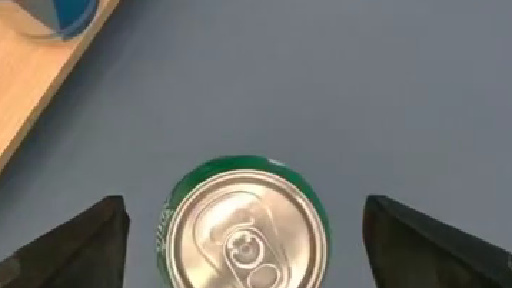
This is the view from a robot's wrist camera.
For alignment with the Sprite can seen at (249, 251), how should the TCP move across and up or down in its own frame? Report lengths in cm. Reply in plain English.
The sideways and vertical offset from the gripper's axis to the Sprite can seen at (249, 251) is 0.5 cm right and 2.9 cm down.
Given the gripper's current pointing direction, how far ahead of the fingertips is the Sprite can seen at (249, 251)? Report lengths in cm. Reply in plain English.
The along-axis distance from the fingertips to the Sprite can seen at (249, 251) works out to 3.0 cm.
